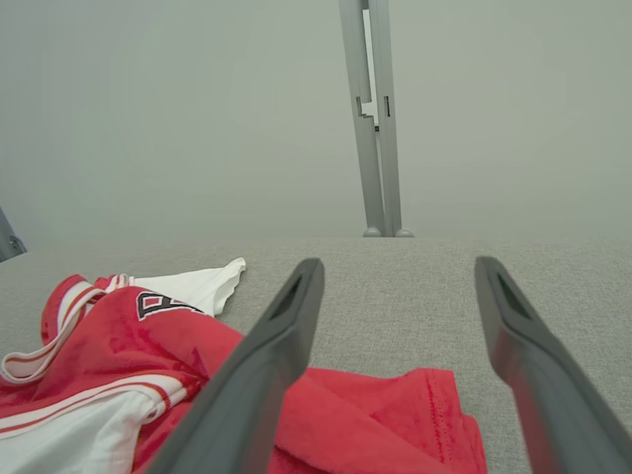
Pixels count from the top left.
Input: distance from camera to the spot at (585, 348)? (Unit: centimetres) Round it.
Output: ~25 centimetres
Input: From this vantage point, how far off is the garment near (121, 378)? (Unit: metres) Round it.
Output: ~0.27 metres
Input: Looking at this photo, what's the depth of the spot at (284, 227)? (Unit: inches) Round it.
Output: ~34 inches
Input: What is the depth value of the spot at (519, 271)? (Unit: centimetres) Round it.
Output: ~35 centimetres
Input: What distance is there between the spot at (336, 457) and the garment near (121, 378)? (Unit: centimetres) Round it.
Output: ~17 centimetres
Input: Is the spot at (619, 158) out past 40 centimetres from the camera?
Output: Yes
